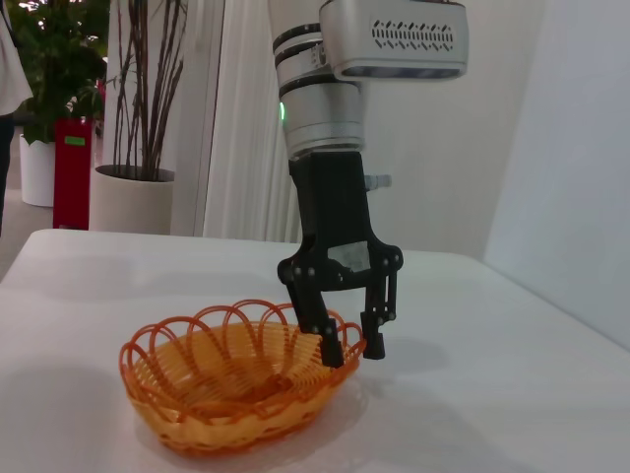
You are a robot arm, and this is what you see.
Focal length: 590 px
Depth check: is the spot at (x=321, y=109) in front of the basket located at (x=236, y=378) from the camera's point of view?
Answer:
Yes
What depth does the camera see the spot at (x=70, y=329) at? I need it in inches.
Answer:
19.2 in
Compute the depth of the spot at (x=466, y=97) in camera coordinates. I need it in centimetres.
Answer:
107.4 cm
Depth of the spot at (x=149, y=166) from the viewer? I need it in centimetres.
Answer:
224.7 cm
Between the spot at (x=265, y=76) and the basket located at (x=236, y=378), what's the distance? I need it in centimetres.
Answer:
145.9 cm
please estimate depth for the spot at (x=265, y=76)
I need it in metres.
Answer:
1.763 m
